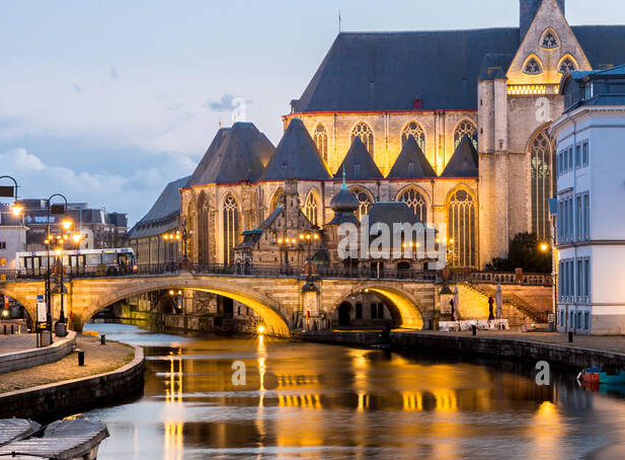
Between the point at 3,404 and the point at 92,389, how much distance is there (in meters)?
10.4

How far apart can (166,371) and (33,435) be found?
114ft

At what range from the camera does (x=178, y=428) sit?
42.9 meters

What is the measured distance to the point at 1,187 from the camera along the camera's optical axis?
166 feet

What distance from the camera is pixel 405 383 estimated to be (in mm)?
59930

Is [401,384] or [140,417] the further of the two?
[401,384]

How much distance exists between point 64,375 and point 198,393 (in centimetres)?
897

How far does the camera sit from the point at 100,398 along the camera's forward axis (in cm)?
4858

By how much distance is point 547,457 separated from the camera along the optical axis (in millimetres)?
34774

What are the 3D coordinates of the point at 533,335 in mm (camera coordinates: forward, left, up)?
(70578, -12084, -5786)

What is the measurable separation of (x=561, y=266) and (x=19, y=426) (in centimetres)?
4461

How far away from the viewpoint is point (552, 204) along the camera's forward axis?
75993 mm

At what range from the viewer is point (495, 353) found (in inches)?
2787

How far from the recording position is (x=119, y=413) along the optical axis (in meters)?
46.5

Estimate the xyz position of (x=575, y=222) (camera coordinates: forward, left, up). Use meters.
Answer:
(66.88, -13.64, 0.40)

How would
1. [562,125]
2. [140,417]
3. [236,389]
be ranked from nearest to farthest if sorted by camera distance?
[140,417]
[236,389]
[562,125]

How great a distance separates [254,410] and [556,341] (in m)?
19.6

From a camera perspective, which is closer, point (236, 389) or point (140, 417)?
point (140, 417)

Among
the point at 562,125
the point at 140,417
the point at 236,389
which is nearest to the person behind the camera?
the point at 140,417

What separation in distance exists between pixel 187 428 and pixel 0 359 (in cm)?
762

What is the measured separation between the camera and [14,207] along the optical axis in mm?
55527

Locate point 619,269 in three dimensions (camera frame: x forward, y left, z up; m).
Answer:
(62.44, -14.89, -1.88)
